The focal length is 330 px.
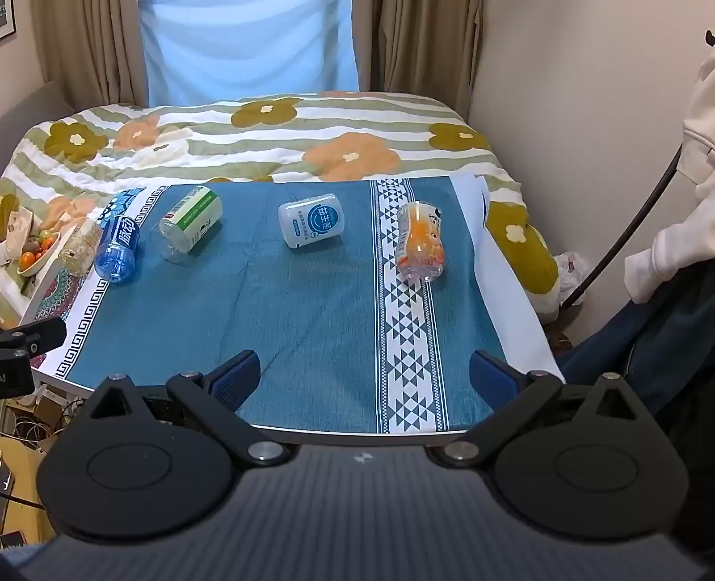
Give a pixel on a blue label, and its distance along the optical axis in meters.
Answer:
[312,220], 0.412 meters

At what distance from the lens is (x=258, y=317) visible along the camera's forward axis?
380mm

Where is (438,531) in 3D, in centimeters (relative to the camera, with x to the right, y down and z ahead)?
(1.1, 3.6, 3.7)

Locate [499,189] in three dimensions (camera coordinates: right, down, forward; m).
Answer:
(0.352, -0.231, 0.783)

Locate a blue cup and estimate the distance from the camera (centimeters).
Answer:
(117,250), 37.8 centimeters

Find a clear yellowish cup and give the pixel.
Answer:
[79, 250]

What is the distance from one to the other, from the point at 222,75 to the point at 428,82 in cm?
102.5

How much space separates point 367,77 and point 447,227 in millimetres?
1245

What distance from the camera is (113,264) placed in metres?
0.372

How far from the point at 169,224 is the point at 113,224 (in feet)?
0.386

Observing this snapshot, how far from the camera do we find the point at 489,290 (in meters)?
0.360

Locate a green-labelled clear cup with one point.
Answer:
(191, 227)

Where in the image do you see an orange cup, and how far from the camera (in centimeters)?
(420,242), 38.1 centimeters

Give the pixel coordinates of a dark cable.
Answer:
(630, 230)

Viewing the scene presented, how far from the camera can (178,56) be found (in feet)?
4.041

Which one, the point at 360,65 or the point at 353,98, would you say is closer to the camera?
the point at 353,98

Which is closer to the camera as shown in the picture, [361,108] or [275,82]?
[361,108]

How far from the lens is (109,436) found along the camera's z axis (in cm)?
4.9

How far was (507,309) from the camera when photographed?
1.080 feet

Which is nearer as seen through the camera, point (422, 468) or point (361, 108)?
point (422, 468)

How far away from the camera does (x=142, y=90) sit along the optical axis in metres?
1.279

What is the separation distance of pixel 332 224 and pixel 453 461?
39.0 centimetres

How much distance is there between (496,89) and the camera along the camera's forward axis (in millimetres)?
1065
